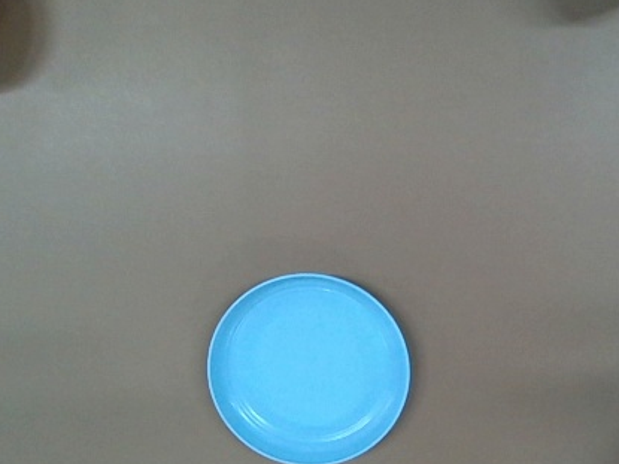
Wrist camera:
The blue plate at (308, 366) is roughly 20 cm across.
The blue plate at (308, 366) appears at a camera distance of 58 cm.
